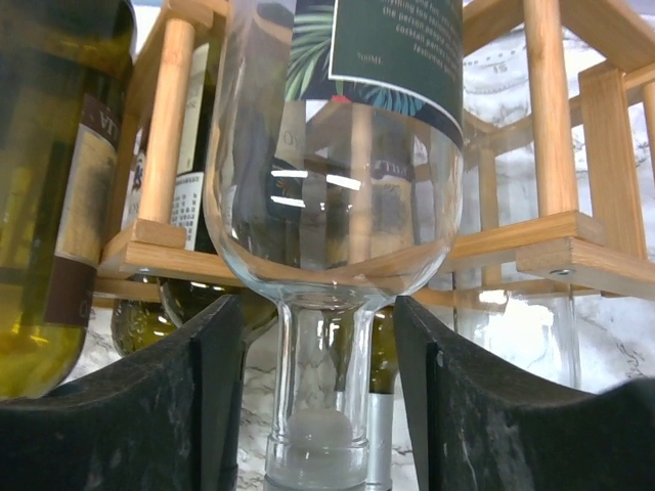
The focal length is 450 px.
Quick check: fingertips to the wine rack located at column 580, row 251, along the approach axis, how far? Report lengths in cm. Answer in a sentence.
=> I'd say 0.7 cm.
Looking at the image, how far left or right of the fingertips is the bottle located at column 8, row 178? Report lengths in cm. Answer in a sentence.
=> I'd say 12.2 cm to the left.
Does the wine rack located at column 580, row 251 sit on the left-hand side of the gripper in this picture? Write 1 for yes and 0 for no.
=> 0
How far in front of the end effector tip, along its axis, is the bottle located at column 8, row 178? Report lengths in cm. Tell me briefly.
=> Roughly 5.0 cm.
